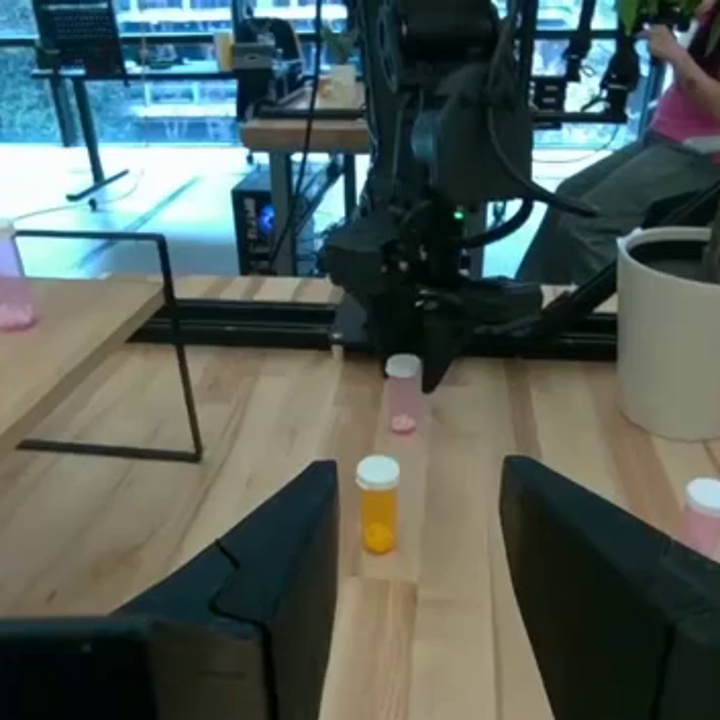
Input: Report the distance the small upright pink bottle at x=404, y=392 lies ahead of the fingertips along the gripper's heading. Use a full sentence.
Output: Looking down the gripper's axis, the fingertips are behind the small upright pink bottle at x=404, y=392 by 39.5 centimeters.
